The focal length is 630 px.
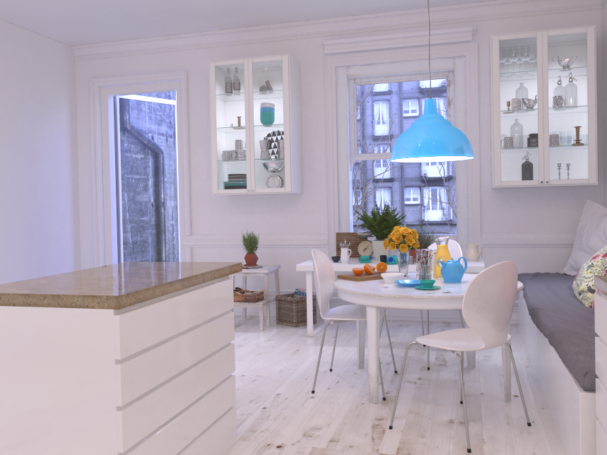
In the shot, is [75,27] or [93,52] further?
[93,52]

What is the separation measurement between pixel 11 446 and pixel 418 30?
5044 mm

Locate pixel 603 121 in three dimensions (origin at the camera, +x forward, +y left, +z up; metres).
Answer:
(5.57, -2.63, 0.93)

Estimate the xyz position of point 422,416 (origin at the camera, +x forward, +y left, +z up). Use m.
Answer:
(3.34, -0.63, -0.99)

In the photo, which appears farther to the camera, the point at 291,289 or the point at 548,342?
the point at 291,289

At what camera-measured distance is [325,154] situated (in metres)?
6.21

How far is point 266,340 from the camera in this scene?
5.22 meters

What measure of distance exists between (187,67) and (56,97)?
144 centimetres

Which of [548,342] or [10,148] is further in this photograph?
[10,148]

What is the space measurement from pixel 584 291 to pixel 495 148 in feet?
6.35

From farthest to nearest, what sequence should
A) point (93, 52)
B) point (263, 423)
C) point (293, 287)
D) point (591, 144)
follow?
point (93, 52) > point (293, 287) > point (591, 144) > point (263, 423)

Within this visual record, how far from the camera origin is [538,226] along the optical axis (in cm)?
574

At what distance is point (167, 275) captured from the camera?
8.59 feet

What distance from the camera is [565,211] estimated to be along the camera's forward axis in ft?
18.6

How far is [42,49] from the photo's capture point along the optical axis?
6.36 meters

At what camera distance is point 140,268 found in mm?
2973

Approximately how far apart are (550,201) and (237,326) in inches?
121

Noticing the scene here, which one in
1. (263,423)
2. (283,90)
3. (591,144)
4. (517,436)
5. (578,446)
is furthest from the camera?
(283,90)

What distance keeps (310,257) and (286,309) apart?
0.68 metres

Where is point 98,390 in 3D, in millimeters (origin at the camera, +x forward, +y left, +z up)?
(2086, 685, -545)

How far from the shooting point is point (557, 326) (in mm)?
3215

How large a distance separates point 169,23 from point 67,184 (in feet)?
6.88

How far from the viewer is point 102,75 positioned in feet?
22.3
